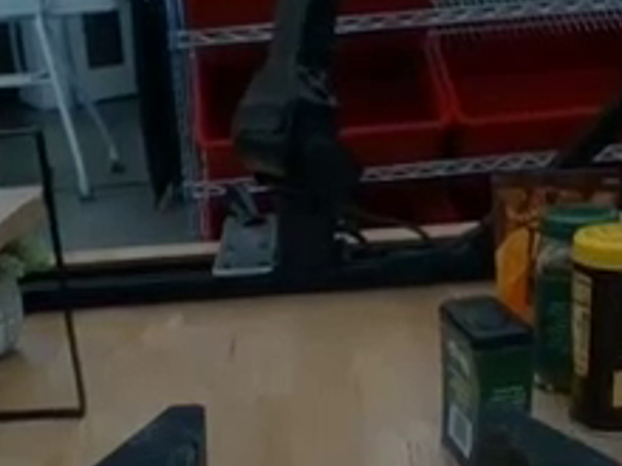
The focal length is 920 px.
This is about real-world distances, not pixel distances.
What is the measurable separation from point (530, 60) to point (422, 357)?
1713 mm

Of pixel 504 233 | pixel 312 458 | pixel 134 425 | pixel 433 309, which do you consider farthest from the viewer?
pixel 433 309

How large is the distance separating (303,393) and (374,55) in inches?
65.90

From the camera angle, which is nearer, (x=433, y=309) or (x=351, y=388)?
(x=351, y=388)

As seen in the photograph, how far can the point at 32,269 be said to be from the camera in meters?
0.72

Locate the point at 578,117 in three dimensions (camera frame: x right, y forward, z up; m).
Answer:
(0.582, 2.060, 0.252)

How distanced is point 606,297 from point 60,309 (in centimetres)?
47.5

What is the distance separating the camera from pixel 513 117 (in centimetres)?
206.6

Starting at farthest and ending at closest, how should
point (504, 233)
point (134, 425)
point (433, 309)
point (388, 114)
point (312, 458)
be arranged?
point (388, 114)
point (433, 309)
point (504, 233)
point (134, 425)
point (312, 458)

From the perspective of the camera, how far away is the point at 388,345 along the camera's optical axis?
662mm

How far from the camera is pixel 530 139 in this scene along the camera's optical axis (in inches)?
81.31

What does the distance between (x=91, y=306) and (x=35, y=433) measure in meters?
0.24

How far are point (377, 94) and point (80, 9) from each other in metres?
2.91

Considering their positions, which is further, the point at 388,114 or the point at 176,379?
the point at 388,114

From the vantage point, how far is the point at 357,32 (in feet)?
6.87

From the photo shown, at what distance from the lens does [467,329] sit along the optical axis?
1.525ft

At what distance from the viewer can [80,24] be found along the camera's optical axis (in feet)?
15.51

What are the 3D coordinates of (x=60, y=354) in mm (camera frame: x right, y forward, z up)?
(-192, 685, -93)

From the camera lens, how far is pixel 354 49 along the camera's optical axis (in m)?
2.17

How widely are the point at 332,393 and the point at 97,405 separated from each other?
0.513 ft

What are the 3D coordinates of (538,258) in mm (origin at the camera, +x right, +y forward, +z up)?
(137, 564, -16)

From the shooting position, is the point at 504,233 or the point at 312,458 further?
the point at 504,233

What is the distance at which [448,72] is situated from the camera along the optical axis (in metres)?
2.20
